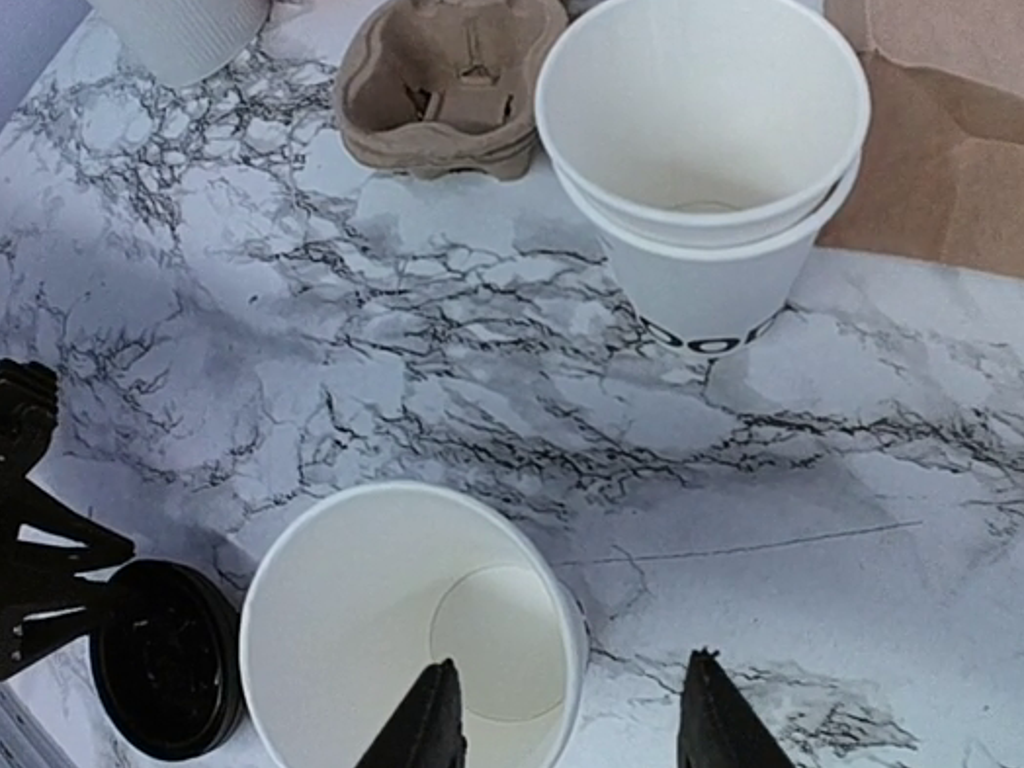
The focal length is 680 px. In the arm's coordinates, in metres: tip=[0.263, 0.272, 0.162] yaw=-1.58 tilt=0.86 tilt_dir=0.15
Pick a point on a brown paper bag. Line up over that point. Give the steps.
Brown paper bag: pixel (1023, 24)
Where the gripper would land: (640, 646)
Error right in the picture ≈ 0.150 m
Error up in the picture ≈ 0.177 m
Picture right, in the arm's axes = (cos(yaw), sin(yaw)) = (cos(-1.58), sin(-1.58)) = (-0.009, -1.000)
Picture up, in the arm's axes = (-sin(yaw), cos(yaw)) = (1.000, -0.009)
Move = error right × picture right + error up × picture up = 0.150 × (-0.009, -1.000) + 0.177 × (1.000, -0.009) = (0.176, -0.152) m
Goal = tip + move = (0.263, 0.272) + (0.176, -0.152) = (0.439, 0.120) m
Distance to move = √(0.176² + (-0.152)²) = 0.233 m
Lined up to begin with (within 0.02 m)? 0.233 ≥ 0.02, so no
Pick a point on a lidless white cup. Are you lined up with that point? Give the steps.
Lidless white cup: pixel (397, 577)
Where the gripper would land: (640, 646)
Error right in the picture ≈ -0.073 m
Error up in the picture ≈ 0.023 m
Picture right, in the arm's axes = (cos(yaw), sin(yaw)) = (cos(-1.58), sin(-1.58)) = (-0.009, -1.000)
Picture up, in the arm's axes = (-sin(yaw), cos(yaw)) = (1.000, -0.009)
Move = error right × picture right + error up × picture up = -0.073 × (-0.009, -1.000) + 0.023 × (1.000, -0.009) = (0.024, 0.073) m
Goal = tip + move = (0.263, 0.272) + (0.024, 0.073) = (0.287, 0.345) m
Distance to move = √(0.024² + 0.073²) = 0.077 m
Lined up (within 0.02 m)? 0.077 ≥ 0.02, so no
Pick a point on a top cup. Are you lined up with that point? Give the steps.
Top cup: pixel (702, 104)
Where the gripper would land: (640, 646)
Error right in the picture ≈ 0.035 m
Error up in the picture ≈ 0.166 m
Picture right, in the arm's axes = (cos(yaw), sin(yaw)) = (cos(-1.58), sin(-1.58)) = (-0.009, -1.000)
Picture up, in the arm's axes = (-sin(yaw), cos(yaw)) = (1.000, -0.009)
Move = error right × picture right + error up × picture up = 0.035 × (-0.009, -1.000) + 0.166 × (1.000, -0.009) = (0.166, -0.036) m
Goal = tip + move = (0.263, 0.272) + (0.166, -0.036) = (0.429, 0.236) m
Distance to move = √(0.166² + (-0.036)²) = 0.170 m
Lined up (within 0.02 m)? 0.170 ≥ 0.02, so no
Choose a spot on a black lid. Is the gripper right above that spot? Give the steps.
Black lid: pixel (163, 659)
Where the gripper would land: (640, 646)
Error right in the picture ≈ -0.207 m
Error up in the picture ≈ -0.021 m
Picture right, in the arm's axes = (cos(yaw), sin(yaw)) = (cos(-1.58), sin(-1.58)) = (-0.009, -1.000)
Picture up, in the arm's axes = (-sin(yaw), cos(yaw)) = (1.000, -0.009)
Move = error right × picture right + error up × picture up = -0.207 × (-0.009, -1.000) + (-0.021) × (1.000, -0.009) = (-0.019, 0.207) m
Goal = tip + move = (0.263, 0.272) + (-0.019, 0.207) = (0.244, 0.479) m
Distance to move = √((-0.019)² + 0.207²) = 0.208 m
Lined up (within 0.02 m)? 0.208 ≥ 0.02, so no
